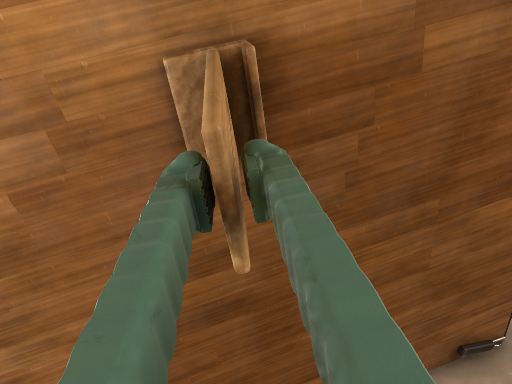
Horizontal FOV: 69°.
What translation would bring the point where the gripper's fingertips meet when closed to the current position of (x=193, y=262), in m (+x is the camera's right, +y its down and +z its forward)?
(-0.052, 0.086, 0.186)

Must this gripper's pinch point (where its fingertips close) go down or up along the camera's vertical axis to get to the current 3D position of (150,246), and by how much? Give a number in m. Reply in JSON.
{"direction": "down", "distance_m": 0.028}

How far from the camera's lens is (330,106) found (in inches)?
14.43

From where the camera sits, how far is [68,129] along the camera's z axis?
30.9 centimetres

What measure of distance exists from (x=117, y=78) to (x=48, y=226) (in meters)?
0.155

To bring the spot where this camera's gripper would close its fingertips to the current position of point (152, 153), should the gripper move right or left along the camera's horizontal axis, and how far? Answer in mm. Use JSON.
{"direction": "left", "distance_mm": 76}

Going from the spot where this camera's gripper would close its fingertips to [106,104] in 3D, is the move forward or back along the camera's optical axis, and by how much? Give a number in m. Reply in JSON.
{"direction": "forward", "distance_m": 0.074}

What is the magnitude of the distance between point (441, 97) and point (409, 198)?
0.416 feet

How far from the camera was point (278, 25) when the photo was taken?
0.313m

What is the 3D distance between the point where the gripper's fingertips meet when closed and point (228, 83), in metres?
0.115

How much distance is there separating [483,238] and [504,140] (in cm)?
16.4

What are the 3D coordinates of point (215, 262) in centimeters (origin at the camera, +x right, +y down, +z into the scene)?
(-4.6, 8.0, 42.9)

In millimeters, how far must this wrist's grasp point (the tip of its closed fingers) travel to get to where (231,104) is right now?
112

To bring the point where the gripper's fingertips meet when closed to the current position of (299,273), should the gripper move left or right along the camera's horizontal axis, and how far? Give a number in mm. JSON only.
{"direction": "right", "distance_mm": 30}

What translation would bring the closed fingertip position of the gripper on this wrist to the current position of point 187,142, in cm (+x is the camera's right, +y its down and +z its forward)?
(-4.3, -3.6, 9.6)

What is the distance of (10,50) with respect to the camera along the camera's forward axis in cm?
27.0

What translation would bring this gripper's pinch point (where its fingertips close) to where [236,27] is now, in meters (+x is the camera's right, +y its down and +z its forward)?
(0.002, -0.126, 0.072)

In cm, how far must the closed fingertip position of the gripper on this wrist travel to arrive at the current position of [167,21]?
14.4

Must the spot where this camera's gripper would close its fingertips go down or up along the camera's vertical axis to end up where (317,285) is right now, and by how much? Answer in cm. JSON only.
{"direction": "down", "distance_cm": 3.3}

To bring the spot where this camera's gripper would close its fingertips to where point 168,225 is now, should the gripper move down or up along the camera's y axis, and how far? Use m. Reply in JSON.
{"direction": "down", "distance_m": 0.021}
